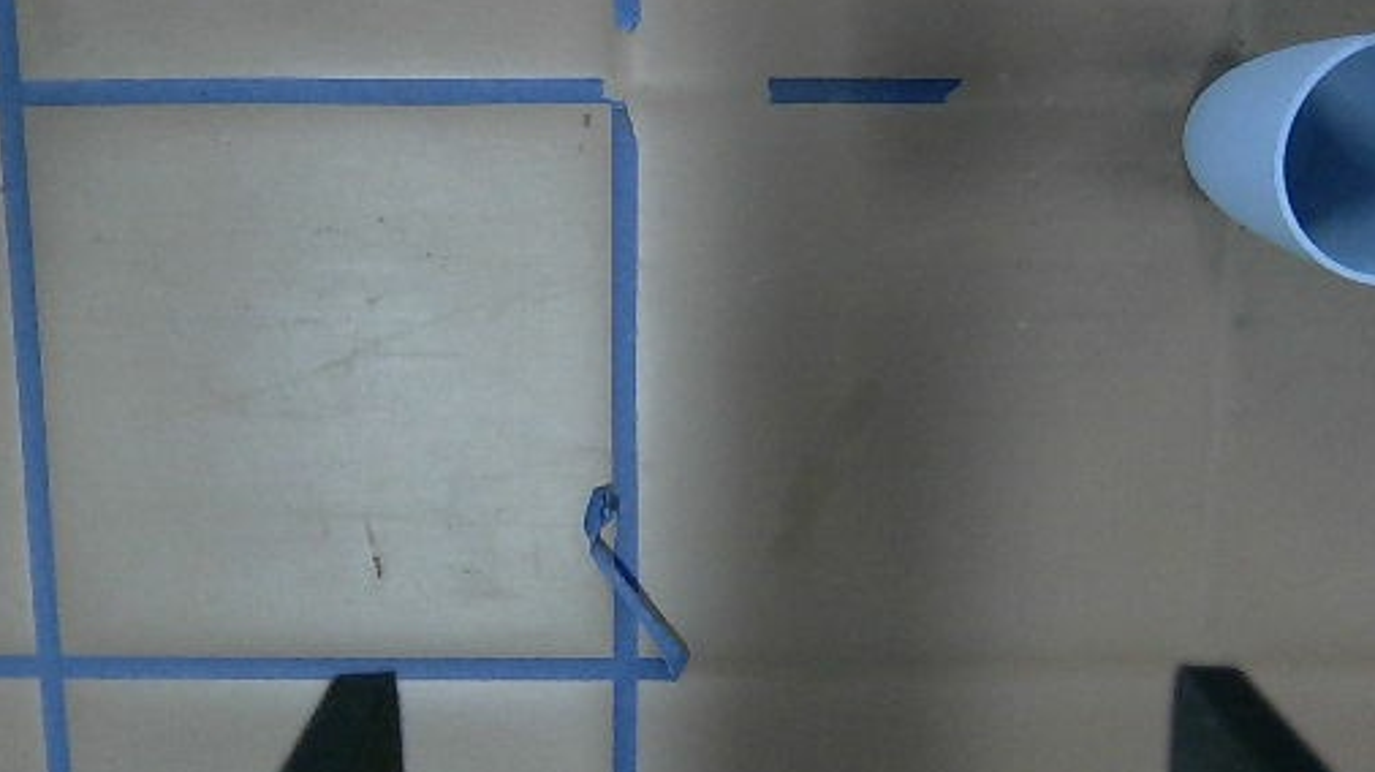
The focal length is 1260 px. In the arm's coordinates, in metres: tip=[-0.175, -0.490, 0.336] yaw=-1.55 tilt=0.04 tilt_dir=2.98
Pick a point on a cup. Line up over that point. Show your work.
Cup: at (1368, 150)
Spot straight below the gripper: (732, 254)
Offset right in the picture ~ 0.228 m
Offset up in the picture ~ 0.042 m
Picture right, in the arm's axes = (cos(yaw), sin(yaw)) = (cos(-1.55), sin(-1.55)) = (0.021, -1.000)
Picture up, in the arm's axes = (-sin(yaw), cos(yaw)) = (1.000, 0.021)
Move = offset right * picture right + offset up * picture up = 0.228 * (0.021, -1.000) + 0.042 * (1.000, 0.021) = (0.047, -0.227) m
Target = tip + move = (-0.175, -0.490) + (0.047, -0.227) = (-0.128, -0.717) m
Distance to move = sqrt(0.047**2 + (-0.227)**2) = 0.232 m
Lined up before moving (within 0.02 m)? 0.232 >= 0.02, so no
